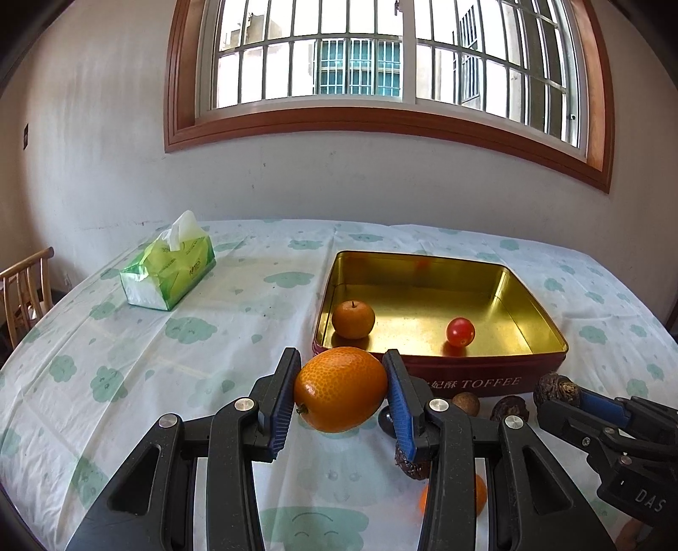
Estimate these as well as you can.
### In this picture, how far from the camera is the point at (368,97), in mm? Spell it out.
Six hundred twenty-five millimetres

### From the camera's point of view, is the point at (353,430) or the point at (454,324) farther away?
The point at (454,324)

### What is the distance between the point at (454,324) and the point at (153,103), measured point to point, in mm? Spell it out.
One thousand forty-three millimetres

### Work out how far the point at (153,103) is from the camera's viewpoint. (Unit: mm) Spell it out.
Five hundred forty-two millimetres

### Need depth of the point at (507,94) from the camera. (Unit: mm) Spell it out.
Six hundred four millimetres

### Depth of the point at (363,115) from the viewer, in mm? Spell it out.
Five hundred fifty-five millimetres

